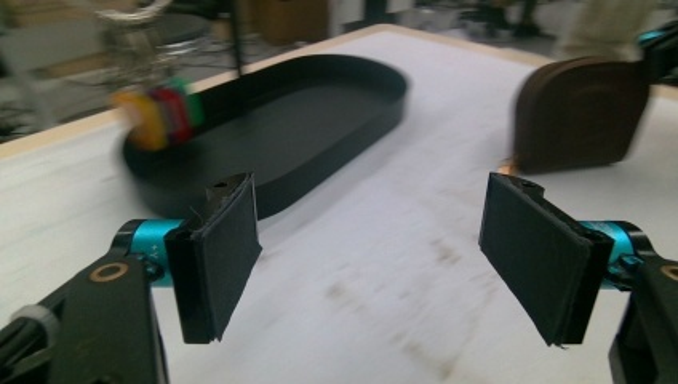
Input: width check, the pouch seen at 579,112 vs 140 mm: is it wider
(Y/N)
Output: N
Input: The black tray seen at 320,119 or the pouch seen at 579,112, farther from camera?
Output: the black tray
